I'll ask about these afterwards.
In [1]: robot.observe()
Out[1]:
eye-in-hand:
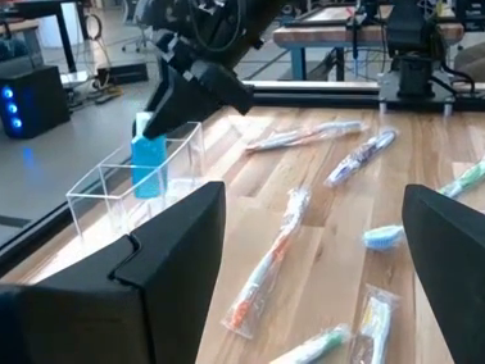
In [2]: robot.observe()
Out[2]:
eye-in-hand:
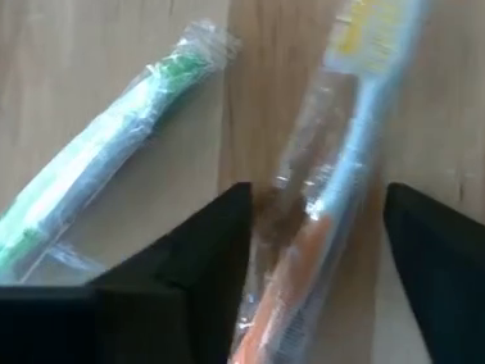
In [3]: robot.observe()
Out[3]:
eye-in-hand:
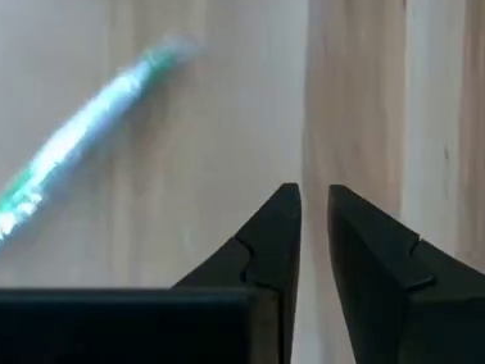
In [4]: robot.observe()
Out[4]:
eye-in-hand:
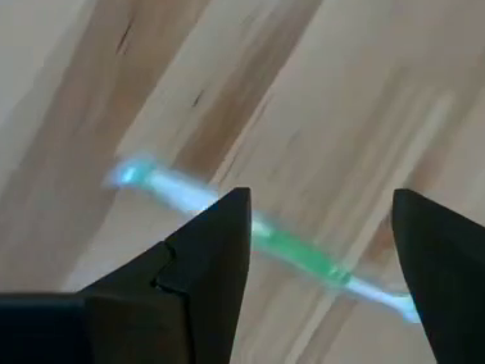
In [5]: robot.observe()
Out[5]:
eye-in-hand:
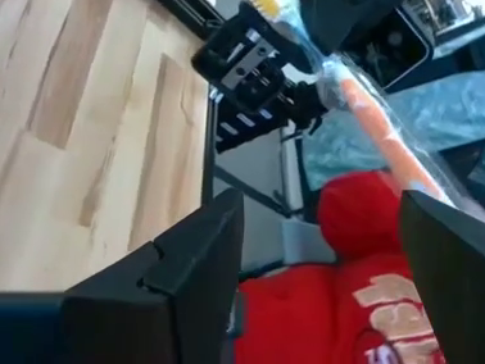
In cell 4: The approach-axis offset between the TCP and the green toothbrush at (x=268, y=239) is eight centimetres.
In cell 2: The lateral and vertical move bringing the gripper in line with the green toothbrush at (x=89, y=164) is six centimetres to the left and two centimetres up.
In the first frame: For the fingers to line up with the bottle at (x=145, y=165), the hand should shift fifteen centimetres to the left.
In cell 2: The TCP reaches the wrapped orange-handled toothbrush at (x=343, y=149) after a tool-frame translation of zero centimetres to the right, two centimetres up and zero centimetres back.
